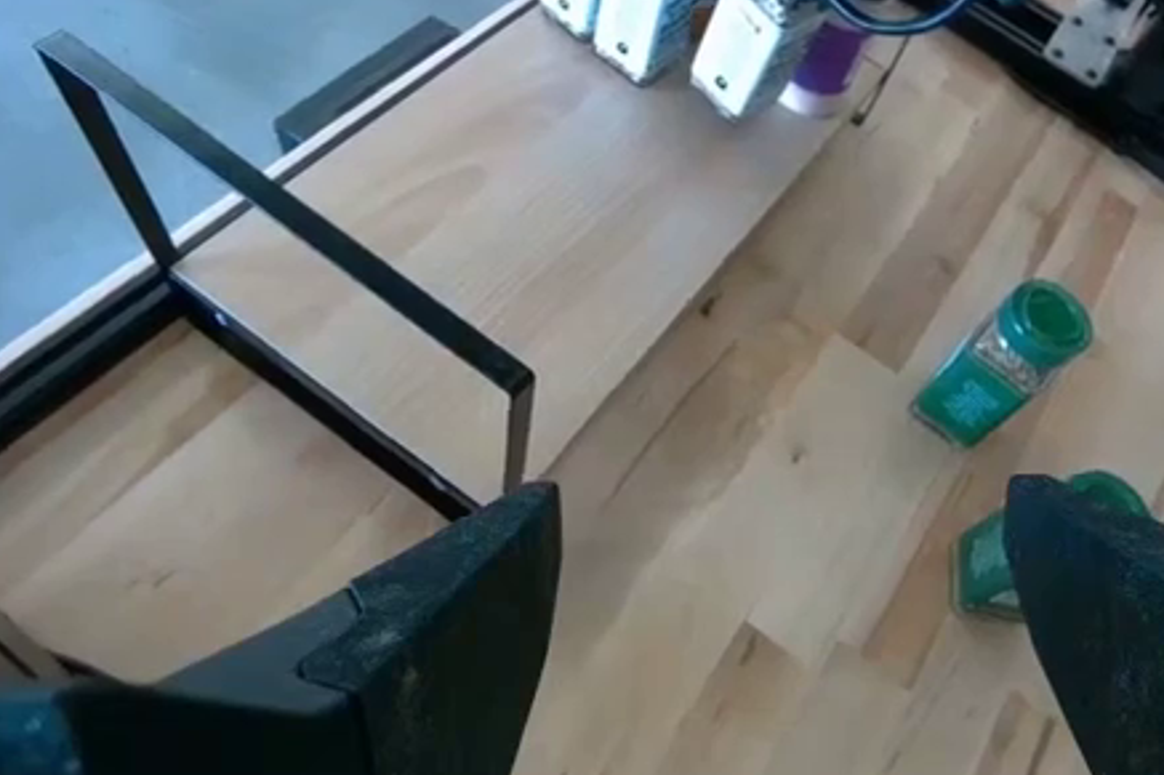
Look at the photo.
1. How wide does the hand have to open to take the dark-lidded spice jar at (1029, 339)? Use mm. Reply in plain English.
To grasp the dark-lidded spice jar at (1029, 339), the gripper must open about 41 mm.
